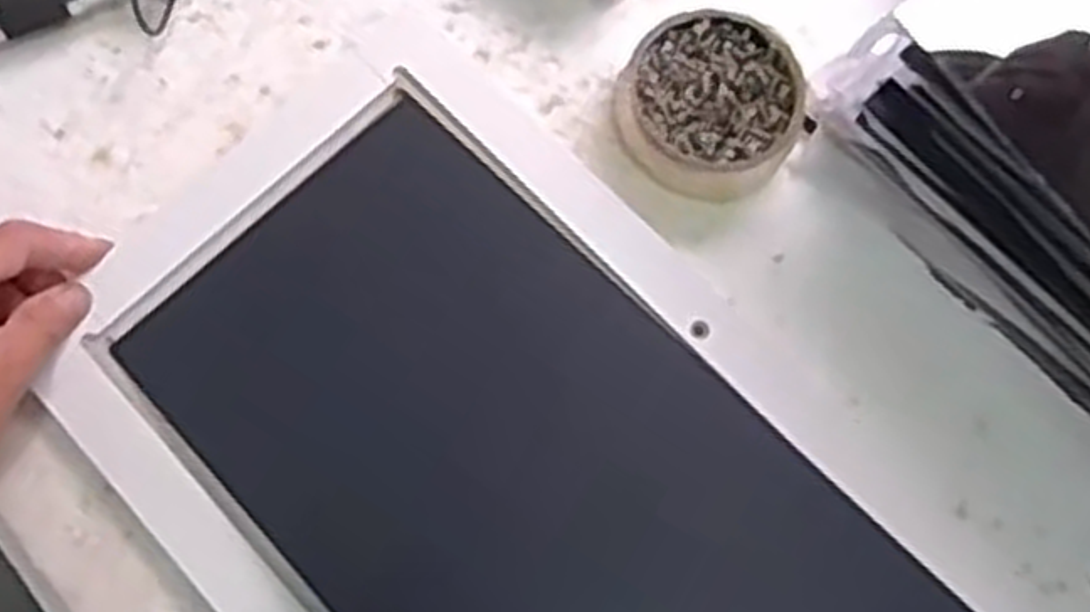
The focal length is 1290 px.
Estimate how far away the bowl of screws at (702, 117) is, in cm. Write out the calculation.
Endpoints: (612, 122), (815, 122)
Actual size: about 9.8 cm
Size in the image = 815 - 612 = 203 px
Distance = focal length * actual size / size in the image = 1290 * 9.8 / 203 = 62.3 cm
